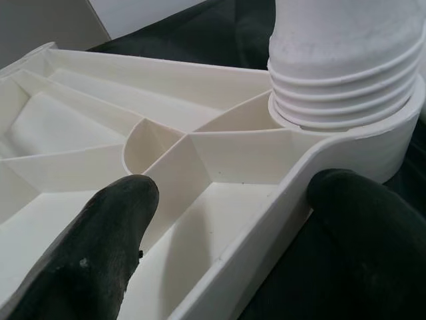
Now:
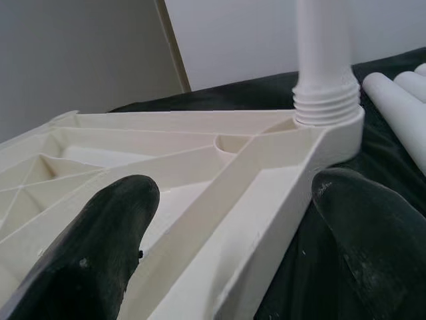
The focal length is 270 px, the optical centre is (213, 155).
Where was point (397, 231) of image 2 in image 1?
on the gripper
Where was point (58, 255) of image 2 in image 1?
on the gripper
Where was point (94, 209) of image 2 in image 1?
on the gripper
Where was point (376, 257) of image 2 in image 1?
on the gripper
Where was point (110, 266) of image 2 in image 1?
on the gripper
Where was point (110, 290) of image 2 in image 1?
on the gripper
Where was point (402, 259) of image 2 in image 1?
on the gripper
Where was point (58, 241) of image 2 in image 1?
on the gripper
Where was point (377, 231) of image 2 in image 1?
on the gripper
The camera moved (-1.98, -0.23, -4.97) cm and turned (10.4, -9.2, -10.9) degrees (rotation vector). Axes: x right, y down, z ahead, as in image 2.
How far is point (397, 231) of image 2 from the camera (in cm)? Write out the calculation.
In image 1: it moves with the camera, so can't triangulate
Depth by eye ≈ 6.2 cm
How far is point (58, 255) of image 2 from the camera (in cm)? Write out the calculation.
In image 1: it moves with the camera, so can't triangulate
Depth by eye ≈ 5.8 cm
